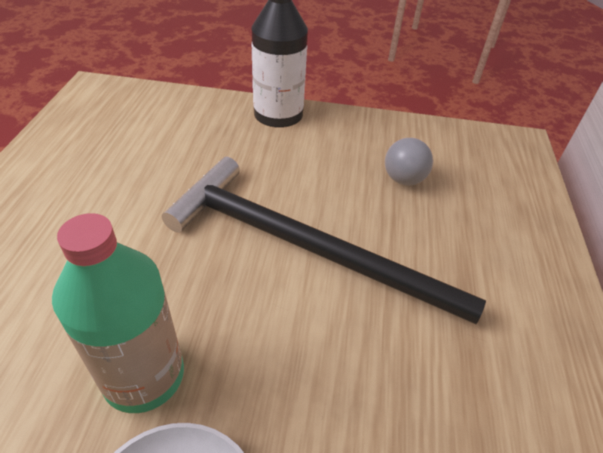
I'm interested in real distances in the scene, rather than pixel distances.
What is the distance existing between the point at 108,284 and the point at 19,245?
26.9cm

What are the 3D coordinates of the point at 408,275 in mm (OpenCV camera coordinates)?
(103, 47, 457)

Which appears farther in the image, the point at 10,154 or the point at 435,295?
the point at 10,154

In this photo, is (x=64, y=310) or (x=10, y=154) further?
(x=10, y=154)

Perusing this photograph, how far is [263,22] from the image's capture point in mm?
568

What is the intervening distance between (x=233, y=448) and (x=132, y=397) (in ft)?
0.28

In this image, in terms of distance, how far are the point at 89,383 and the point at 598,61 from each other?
8.471 feet

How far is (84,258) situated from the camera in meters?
0.27

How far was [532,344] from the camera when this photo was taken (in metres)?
0.44

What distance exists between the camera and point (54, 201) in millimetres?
537

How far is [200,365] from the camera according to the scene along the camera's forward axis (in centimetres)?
41.0

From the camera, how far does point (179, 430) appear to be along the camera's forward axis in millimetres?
352

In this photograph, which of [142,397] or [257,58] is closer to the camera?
[142,397]

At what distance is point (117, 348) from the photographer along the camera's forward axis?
12.12 inches

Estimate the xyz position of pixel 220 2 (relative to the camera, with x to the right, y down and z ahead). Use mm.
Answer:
(-422, -1164, 2489)

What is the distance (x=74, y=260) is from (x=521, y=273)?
0.42 meters

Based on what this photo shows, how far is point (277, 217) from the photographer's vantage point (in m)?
0.50

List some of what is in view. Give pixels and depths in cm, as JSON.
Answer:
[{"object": "ball", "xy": [408, 161], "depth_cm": 54.5}, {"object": "bottle", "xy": [117, 315], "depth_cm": 29.2}, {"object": "hammer", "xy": [316, 241], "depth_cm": 48.4}]
